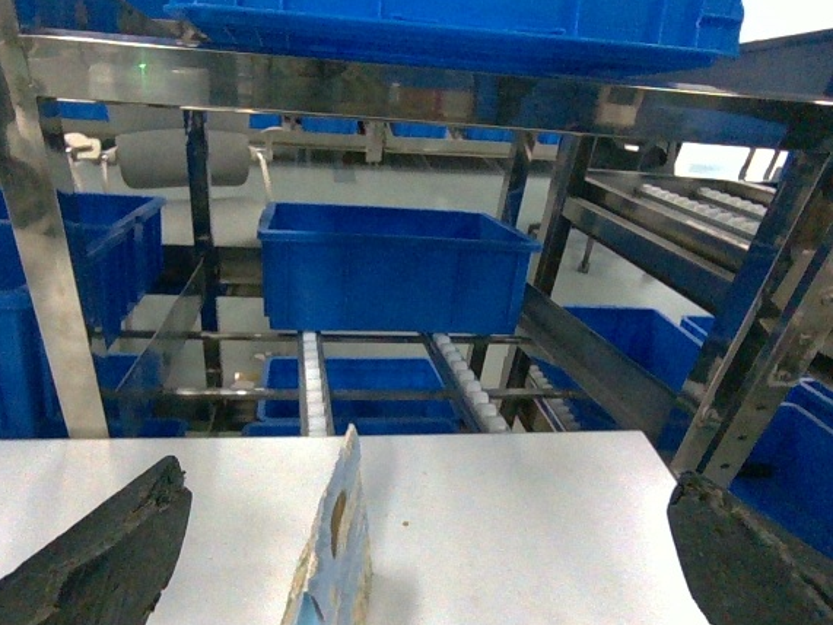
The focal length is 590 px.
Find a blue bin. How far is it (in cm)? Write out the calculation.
Location: (318, 281)
Opposite edges: (263, 265), (525, 275)
Apparent size = sqrt((525 - 263)^2 + (275 - 265)^2) = 262 px
True size: about 45.2 cm
Depth = focal length * true size / apparent size = 590 * 45.2 / 262 = 101.8 cm
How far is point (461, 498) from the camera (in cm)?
53.6
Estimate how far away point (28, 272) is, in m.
0.460
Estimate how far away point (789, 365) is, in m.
0.658
